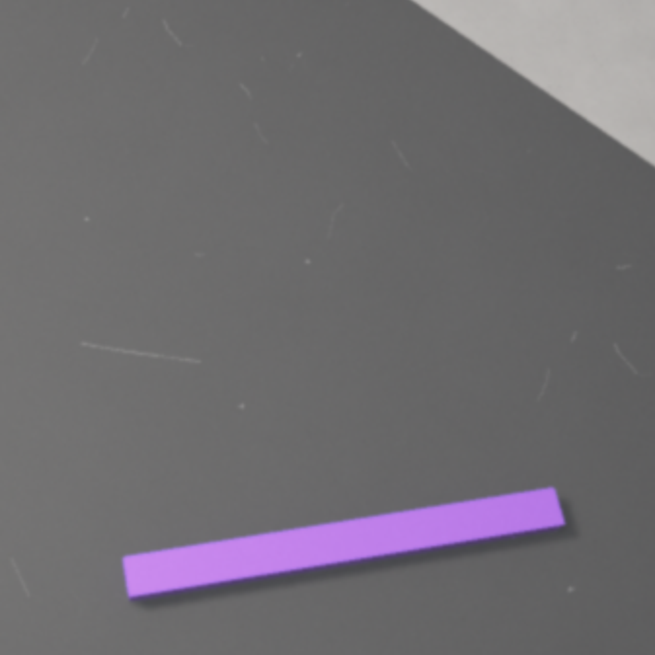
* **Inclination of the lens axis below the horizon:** 63°
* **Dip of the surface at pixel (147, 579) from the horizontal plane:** 0°
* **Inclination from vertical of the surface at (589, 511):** 90°
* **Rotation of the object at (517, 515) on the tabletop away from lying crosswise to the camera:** 13°
